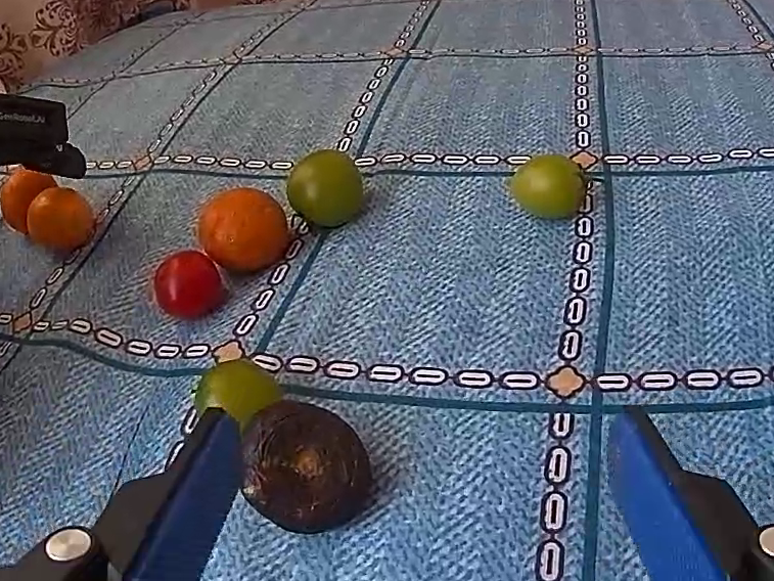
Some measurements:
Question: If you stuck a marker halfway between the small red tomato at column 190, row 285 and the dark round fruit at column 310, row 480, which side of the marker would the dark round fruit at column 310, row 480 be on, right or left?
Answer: right

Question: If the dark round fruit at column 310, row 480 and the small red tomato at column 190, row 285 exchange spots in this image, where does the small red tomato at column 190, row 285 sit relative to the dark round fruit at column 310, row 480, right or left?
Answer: right

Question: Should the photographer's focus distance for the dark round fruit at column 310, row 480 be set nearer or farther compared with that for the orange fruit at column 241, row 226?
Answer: nearer

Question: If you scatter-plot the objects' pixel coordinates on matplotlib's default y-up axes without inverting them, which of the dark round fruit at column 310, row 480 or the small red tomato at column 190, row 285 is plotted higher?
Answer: the dark round fruit

